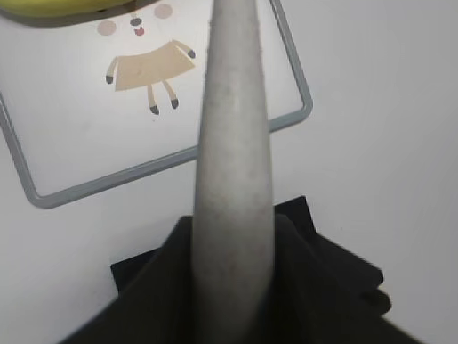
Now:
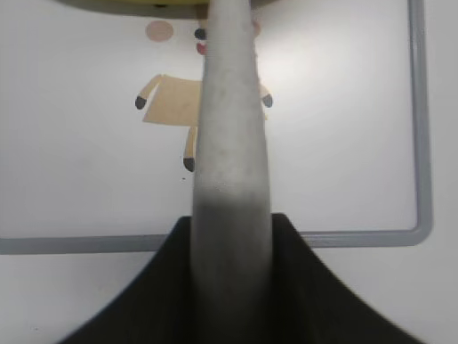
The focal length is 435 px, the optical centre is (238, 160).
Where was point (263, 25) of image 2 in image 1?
[173, 6]
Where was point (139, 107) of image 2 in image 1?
[109, 82]
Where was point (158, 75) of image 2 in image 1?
[115, 57]
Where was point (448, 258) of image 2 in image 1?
[330, 119]
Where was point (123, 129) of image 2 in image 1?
[102, 100]
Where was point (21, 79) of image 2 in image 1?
[20, 86]
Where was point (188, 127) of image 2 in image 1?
[146, 86]
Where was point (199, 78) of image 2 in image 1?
[143, 53]
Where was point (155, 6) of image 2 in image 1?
[98, 12]
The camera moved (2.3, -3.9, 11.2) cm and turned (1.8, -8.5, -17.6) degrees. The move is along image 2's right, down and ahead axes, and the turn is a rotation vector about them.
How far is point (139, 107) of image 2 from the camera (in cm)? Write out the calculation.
Same point in image 1: (109, 82)
Lens distortion: small
With the camera's turn undone = (109, 82) rotated by (-1.8, 8.5, 17.6) degrees = (203, 73)
Disparity in x = 203 - 139 = 64 px
Pixels from centre = 203 - 238 = -35 px
Depth = (focal length * move right - pixels from centre * move ahead) / disparity = (435 * 2.3 - (-35) * 11.2) / 64 = (1000.5 - (-392)) / 64 = 1392.5 / 64 = 21.8 cm
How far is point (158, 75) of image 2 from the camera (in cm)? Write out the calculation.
Same point in image 1: (115, 57)
Lens distortion: small
With the camera's turn undone = (115, 57) rotated by (-1.8, 8.5, 17.6) degrees = (215, 52)
Disparity in x = 215 - 158 = 57 px
Pixels from centre = 215 - 238 = -23 px
Depth = (focal length * move right - pixels from centre * move ahead) / disparity = (435 * 2.3 - (-23) * 11.2) / 57 = (1000.5 - (-257.6)) / 57 = 1258.1 / 57 = 22.1 cm
